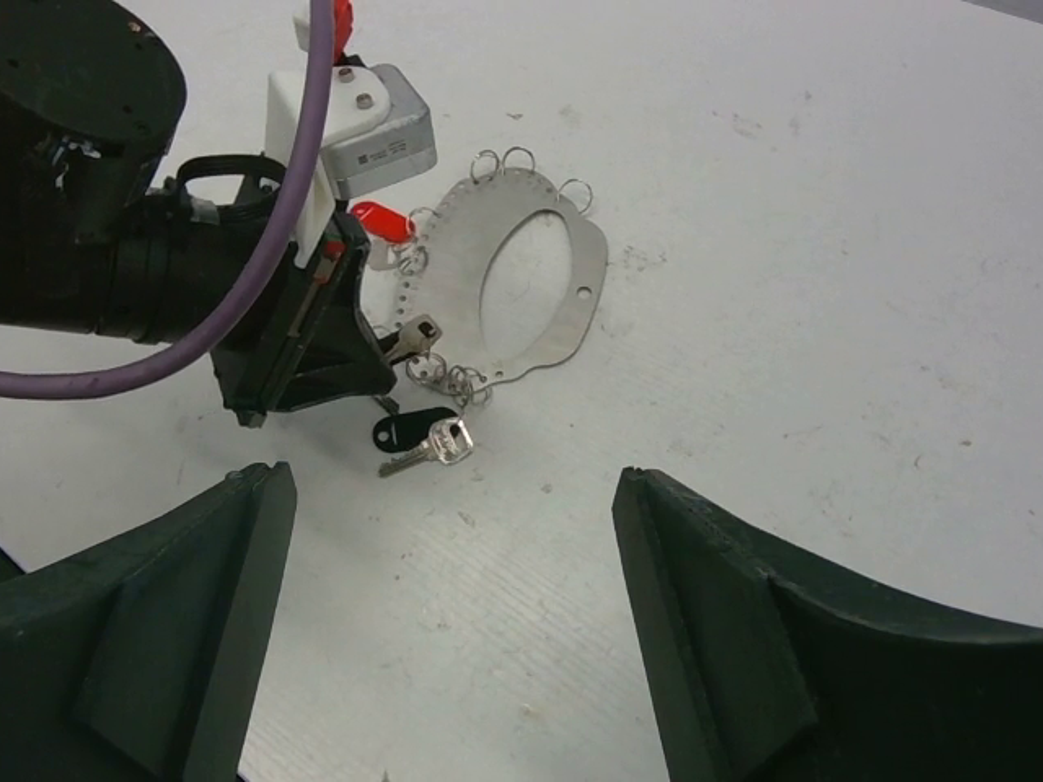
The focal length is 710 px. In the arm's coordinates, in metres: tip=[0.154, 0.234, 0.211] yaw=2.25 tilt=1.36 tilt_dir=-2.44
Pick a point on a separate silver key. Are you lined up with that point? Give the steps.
Separate silver key: at (448, 447)
Spot straight below the gripper: (496, 638)
Offset right in the picture ~ -0.024 m
Offset up in the picture ~ 0.101 m
Picture right, in the arm's axes = (cos(yaw), sin(yaw)) = (cos(2.25), sin(2.25)) = (-0.628, 0.778)
Picture up, in the arm's axes = (-sin(yaw), cos(yaw)) = (-0.778, -0.628)
Move = offset right * picture right + offset up * picture up = -0.024 * (-0.628, 0.778) + 0.101 * (-0.778, -0.628) = (-0.064, -0.082) m
Goal = tip + move = (0.154, 0.234) + (-0.064, -0.082) = (0.090, 0.152) m
Distance to move = sqrt((-0.064)**2 + (-0.082)**2) = 0.104 m
Lined up (within 0.02 m)? 0.104 >= 0.02, so no
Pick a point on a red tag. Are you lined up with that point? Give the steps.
Red tag: at (387, 224)
Spot straight below the gripper: (496, 638)
Offset right in the picture ~ -0.067 m
Offset up in the picture ~ 0.258 m
Picture right, in the arm's axes = (cos(yaw), sin(yaw)) = (cos(2.25), sin(2.25)) = (-0.628, 0.778)
Picture up, in the arm's axes = (-sin(yaw), cos(yaw)) = (-0.778, -0.628)
Move = offset right * picture right + offset up * picture up = -0.067 * (-0.628, 0.778) + 0.258 * (-0.778, -0.628) = (-0.159, -0.214) m
Goal = tip + move = (0.154, 0.234) + (-0.159, -0.214) = (-0.005, 0.020) m
Distance to move = sqrt((-0.159)**2 + (-0.214)**2) = 0.267 m
Lined up (within 0.02 m)? 0.267 >= 0.02, so no
